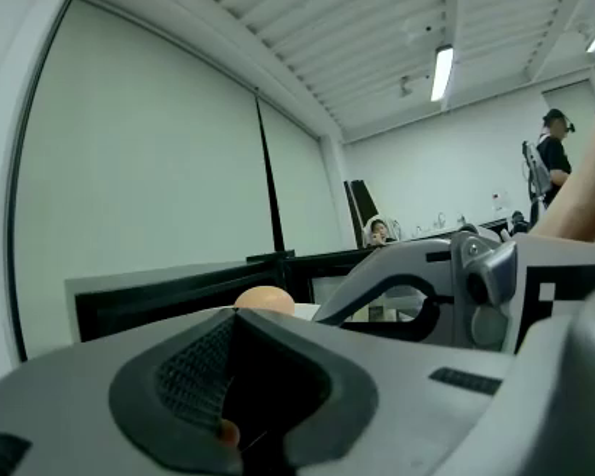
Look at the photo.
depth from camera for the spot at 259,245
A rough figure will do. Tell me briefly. Maybe 183 centimetres.
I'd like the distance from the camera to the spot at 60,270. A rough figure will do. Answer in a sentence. It's roughly 52 centimetres from the lens.
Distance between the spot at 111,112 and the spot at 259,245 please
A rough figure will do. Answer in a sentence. That's roughly 143 centimetres.
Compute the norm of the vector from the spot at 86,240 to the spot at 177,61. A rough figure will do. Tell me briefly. Just about 143 centimetres.
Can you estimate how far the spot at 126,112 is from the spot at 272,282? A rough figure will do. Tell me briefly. Best guess: 114 centimetres.
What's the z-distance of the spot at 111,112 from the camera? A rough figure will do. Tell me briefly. Maybe 70 centimetres.
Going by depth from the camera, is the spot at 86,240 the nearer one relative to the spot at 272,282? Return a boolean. False
